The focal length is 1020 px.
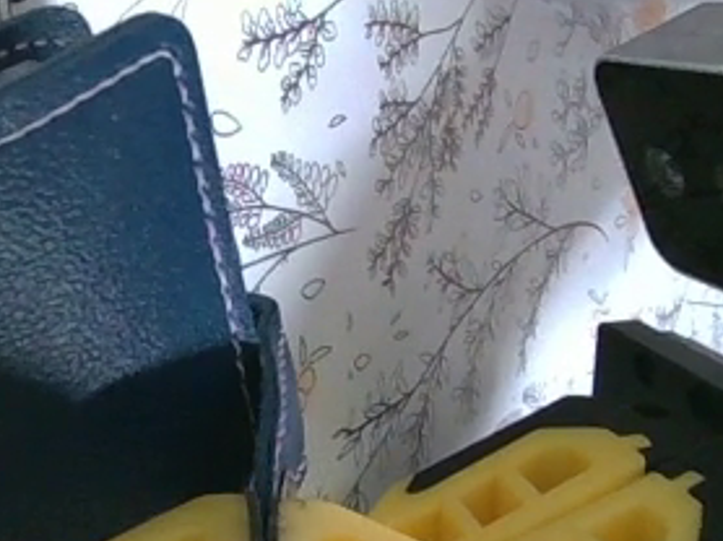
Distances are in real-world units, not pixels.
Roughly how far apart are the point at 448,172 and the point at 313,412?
0.06 metres

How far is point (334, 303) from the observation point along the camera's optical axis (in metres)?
0.17

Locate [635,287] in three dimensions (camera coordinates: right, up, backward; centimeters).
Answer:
(8.4, -0.5, -32.7)

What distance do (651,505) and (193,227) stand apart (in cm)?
9.5

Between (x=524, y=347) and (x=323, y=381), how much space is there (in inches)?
3.55

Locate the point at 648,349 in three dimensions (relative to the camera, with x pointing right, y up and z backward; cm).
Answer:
(5.3, -1.4, -19.7)

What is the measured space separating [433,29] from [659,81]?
0.05 m

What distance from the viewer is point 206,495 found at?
89 mm

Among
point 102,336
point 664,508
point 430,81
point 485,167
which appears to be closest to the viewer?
point 102,336

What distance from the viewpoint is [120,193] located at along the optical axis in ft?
0.26

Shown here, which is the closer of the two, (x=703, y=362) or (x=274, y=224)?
(x=274, y=224)

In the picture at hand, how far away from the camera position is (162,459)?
0.09 metres

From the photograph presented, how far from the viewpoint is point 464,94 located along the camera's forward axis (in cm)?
20.3

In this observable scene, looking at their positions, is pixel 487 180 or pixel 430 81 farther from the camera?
pixel 487 180

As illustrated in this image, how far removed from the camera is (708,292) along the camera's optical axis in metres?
0.42

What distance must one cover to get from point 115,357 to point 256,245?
0.07 meters

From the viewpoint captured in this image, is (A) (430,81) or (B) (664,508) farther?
(A) (430,81)

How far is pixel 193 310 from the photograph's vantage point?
0.289 ft

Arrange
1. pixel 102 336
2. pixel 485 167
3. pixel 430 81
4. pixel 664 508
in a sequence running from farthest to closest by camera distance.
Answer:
pixel 485 167 > pixel 430 81 > pixel 664 508 > pixel 102 336

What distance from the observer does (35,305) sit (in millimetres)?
77

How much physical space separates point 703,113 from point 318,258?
61 mm

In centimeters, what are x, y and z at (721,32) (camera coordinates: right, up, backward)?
(5.3, 3.5, -15.3)

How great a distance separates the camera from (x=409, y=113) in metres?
0.18
